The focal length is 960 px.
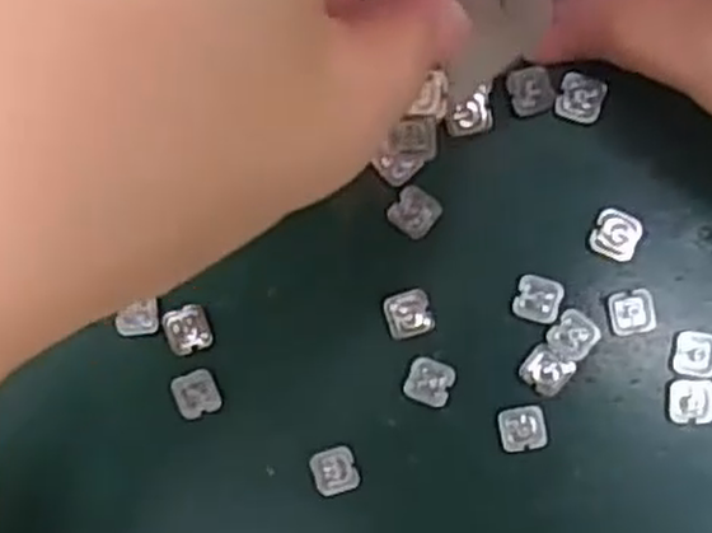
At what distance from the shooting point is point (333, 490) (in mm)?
221

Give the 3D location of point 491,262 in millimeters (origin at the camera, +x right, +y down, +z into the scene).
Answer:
(31, -1, 223)

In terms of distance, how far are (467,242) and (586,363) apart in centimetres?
3.9

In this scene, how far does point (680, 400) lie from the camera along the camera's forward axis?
0.713 ft

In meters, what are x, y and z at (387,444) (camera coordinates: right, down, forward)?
(0.007, 0.042, 0.223)

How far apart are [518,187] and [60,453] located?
123mm

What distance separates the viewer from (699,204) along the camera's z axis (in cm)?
22.2

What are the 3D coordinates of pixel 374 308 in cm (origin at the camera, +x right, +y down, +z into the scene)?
(0.4, 1.0, 22.5)

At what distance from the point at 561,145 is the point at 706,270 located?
4.4 cm

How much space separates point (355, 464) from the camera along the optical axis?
22.3 centimetres

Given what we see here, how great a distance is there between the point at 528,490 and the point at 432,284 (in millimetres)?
53

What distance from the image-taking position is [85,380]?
8.80 inches

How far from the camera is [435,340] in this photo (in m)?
0.223

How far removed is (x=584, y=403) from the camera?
0.219 metres

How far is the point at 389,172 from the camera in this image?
22.5 centimetres

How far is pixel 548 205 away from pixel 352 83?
0.099 meters

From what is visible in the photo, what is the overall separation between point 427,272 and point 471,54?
5.4 centimetres

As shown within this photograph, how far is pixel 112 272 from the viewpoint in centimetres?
11.5
